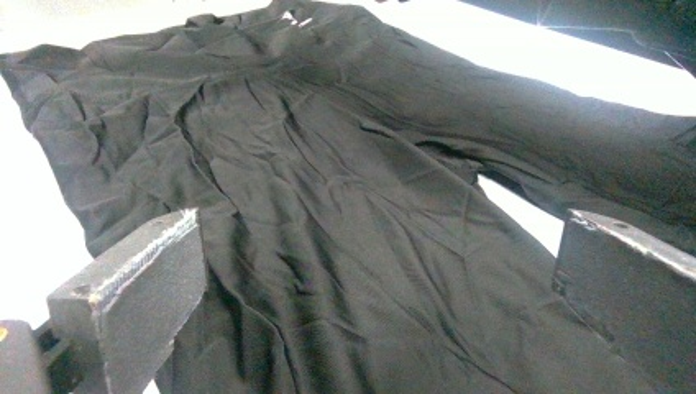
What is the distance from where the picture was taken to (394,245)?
18.7 cm

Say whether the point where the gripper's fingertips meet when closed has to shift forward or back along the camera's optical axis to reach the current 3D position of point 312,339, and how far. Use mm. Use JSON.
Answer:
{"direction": "forward", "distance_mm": 33}

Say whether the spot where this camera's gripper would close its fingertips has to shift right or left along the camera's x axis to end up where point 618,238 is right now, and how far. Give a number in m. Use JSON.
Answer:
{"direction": "right", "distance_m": 0.044}

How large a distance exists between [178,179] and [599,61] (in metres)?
0.481

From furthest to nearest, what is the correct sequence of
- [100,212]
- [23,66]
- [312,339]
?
[23,66]
[100,212]
[312,339]

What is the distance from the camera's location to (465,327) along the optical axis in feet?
0.520

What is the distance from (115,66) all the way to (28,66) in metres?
0.058

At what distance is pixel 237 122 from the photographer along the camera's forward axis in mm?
246

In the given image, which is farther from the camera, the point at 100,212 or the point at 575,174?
the point at 575,174

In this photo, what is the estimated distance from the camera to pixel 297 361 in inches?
5.46

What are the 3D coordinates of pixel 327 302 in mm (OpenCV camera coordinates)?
(-9, 47, 159)

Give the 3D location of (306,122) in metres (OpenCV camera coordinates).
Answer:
(-0.030, -0.054, 0.256)

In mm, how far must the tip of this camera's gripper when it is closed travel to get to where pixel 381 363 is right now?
66

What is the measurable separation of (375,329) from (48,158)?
7.74 inches

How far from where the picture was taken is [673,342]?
0.061 metres

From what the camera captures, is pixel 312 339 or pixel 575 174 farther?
pixel 575 174

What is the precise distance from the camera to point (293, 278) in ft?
0.543

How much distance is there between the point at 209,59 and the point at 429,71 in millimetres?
205

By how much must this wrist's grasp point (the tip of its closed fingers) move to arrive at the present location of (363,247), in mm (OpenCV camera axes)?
(-2, 18, 71)

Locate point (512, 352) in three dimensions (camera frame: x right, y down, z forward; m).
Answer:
(0.071, 0.067, 0.153)

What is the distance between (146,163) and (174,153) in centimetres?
1.6

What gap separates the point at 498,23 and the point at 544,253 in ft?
1.351

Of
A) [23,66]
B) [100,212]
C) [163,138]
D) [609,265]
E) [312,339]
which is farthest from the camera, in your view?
[23,66]

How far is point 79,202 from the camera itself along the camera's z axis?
0.182 metres

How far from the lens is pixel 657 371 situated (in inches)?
2.56

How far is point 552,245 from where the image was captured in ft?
0.665
